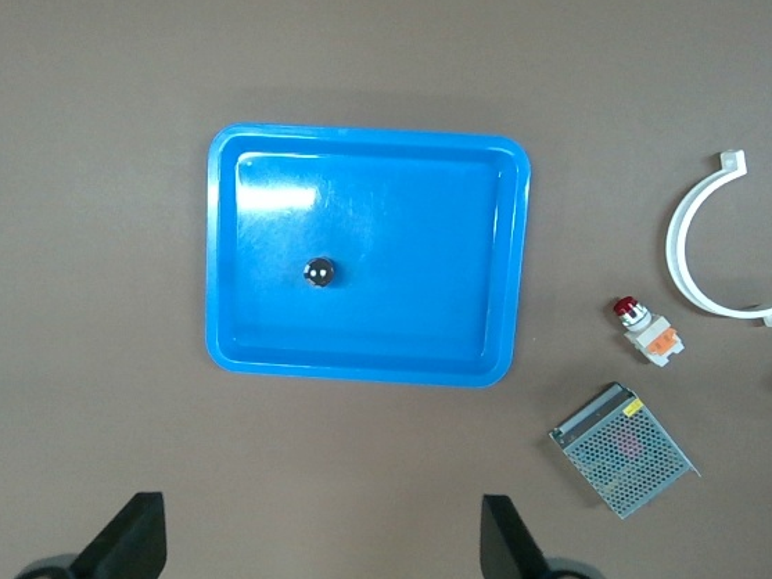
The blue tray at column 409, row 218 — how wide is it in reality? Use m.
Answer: 0.334 meters
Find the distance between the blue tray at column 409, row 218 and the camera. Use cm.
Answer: 58.8 centimeters
